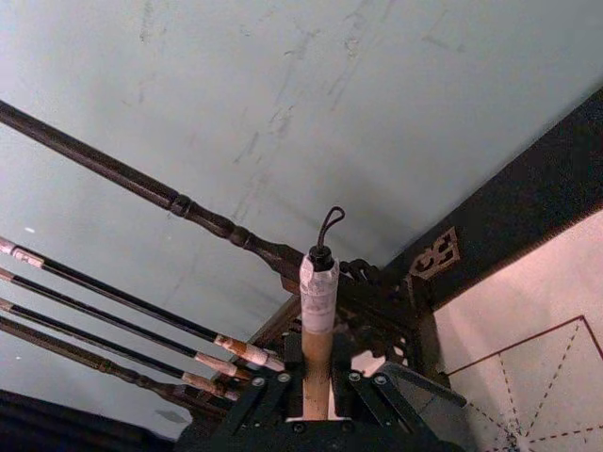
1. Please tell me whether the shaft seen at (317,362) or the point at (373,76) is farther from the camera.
The point at (373,76) lies farther out.
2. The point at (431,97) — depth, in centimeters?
I'd estimate 27.4 cm.
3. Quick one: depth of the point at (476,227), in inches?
Roughly 11.5 in from the viewpoint.
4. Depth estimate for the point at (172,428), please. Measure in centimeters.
88.7 cm, roughly.
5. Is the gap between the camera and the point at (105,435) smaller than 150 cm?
yes
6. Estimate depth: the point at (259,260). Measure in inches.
Its depth is about 16.8 in.
